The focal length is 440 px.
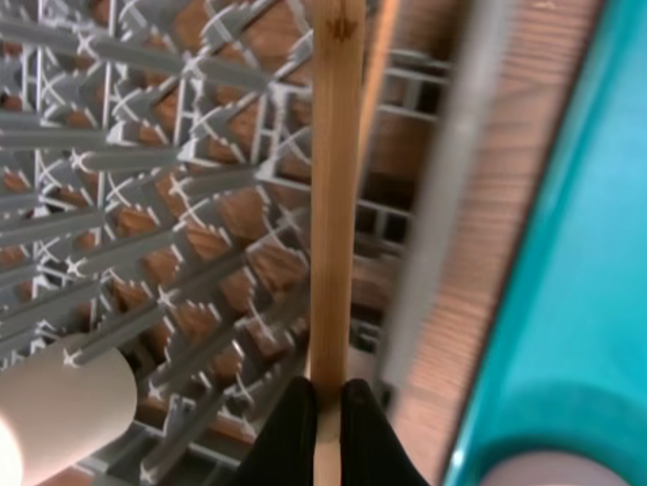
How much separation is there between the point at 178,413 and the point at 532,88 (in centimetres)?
30.6

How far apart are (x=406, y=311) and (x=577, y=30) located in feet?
0.562

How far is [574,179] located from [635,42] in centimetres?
6.9

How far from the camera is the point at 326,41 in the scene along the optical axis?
71 millimetres

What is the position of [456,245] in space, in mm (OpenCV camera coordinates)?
(78, 1, 257)

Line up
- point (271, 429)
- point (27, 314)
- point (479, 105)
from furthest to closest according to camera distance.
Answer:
point (27, 314), point (479, 105), point (271, 429)

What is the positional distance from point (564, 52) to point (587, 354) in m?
0.166

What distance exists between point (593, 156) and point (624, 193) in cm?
2.5

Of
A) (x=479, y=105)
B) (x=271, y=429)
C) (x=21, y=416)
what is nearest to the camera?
(x=271, y=429)

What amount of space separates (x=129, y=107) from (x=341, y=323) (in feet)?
0.785

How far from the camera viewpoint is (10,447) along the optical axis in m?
0.208

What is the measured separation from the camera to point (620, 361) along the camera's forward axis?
245 mm

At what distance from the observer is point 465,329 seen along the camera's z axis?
26.6 cm

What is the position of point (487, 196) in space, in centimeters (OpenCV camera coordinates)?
(9.2, -2.6, 24.6)

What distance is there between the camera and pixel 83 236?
0.310 meters

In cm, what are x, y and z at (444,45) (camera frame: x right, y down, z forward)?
(6.2, -10.1, 22.3)

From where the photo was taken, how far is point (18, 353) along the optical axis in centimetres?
33.6

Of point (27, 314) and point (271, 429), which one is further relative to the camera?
point (27, 314)

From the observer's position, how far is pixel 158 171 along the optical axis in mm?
277

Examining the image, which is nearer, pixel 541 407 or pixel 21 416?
pixel 21 416

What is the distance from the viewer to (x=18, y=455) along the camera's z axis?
8.25 inches

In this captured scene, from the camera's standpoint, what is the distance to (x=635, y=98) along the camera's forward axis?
0.706 ft
